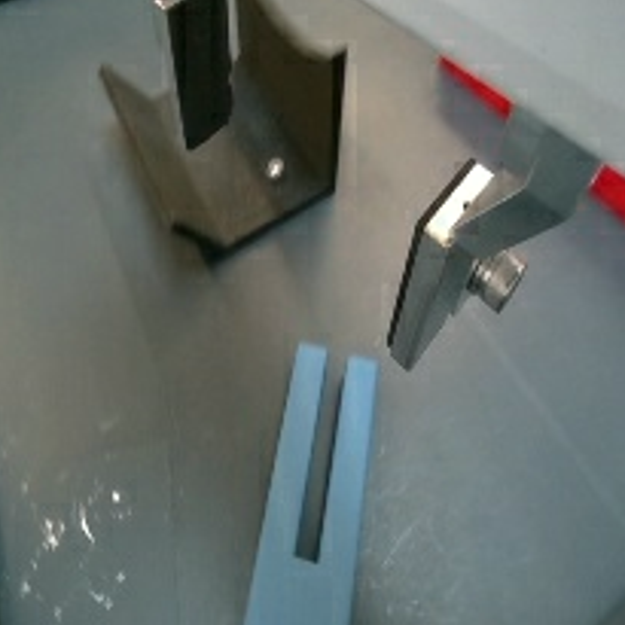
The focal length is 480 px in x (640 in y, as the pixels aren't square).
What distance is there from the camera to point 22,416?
0.743 feet

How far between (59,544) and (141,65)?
0.266 metres

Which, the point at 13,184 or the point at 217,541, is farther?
the point at 13,184

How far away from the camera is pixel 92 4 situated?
387 mm

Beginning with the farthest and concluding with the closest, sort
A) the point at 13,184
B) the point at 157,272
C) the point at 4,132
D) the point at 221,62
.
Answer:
the point at 4,132
the point at 13,184
the point at 157,272
the point at 221,62

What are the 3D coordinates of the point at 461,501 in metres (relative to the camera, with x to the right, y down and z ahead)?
(0.067, 0.064, 0.220)

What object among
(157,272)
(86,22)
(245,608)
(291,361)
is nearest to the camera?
(245,608)

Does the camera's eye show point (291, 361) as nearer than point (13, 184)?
Yes

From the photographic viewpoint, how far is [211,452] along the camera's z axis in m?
0.224

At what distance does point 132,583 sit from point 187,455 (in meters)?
0.047

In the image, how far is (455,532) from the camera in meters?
0.214

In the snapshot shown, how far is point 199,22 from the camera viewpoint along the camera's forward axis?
0.150m

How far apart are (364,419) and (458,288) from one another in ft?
0.356

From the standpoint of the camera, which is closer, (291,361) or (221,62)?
(221,62)

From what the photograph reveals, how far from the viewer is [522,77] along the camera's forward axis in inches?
2.63

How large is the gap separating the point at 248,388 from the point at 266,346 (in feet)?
0.069

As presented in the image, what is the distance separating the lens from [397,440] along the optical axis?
0.231 m

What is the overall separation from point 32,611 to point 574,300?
29.1cm

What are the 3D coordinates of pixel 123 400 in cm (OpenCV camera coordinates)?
(-9.5, 3.4, 23.3)

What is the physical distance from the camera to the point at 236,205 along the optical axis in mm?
283

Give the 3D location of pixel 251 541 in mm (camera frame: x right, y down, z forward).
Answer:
(-27, 75, 207)

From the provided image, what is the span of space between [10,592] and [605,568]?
9.96 inches

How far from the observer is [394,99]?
1.124 ft
